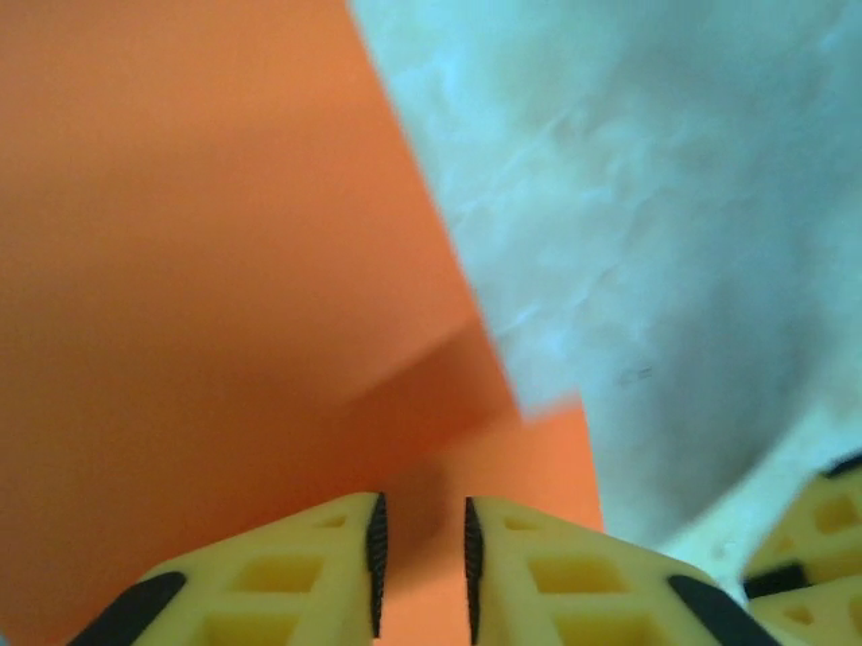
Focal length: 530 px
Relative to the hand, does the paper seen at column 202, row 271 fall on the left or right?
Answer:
left
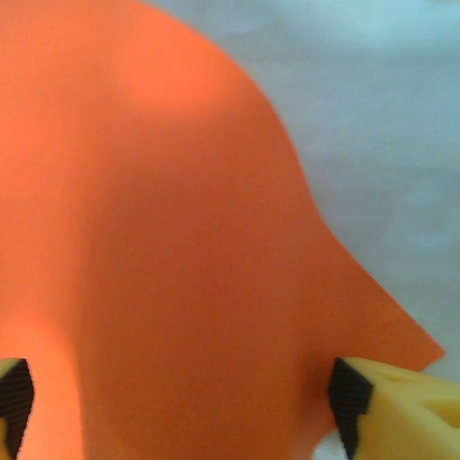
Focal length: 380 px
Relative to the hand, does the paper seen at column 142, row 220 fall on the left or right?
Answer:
left
